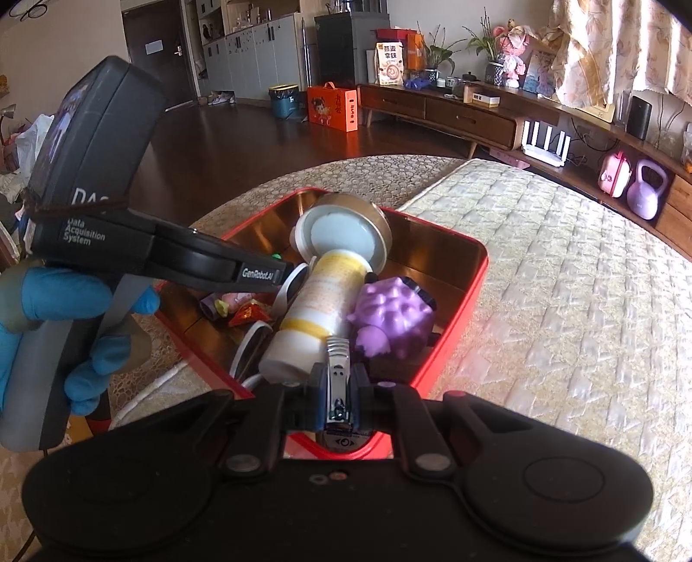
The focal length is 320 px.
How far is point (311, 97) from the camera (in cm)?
213.5
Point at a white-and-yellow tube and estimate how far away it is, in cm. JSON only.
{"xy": [315, 307], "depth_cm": 19.8}
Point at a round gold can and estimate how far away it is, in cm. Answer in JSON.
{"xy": [347, 225], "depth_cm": 23.6}
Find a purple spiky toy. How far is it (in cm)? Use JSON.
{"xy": [394, 315], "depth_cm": 17.7}
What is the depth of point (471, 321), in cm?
24.7
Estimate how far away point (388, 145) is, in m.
1.817
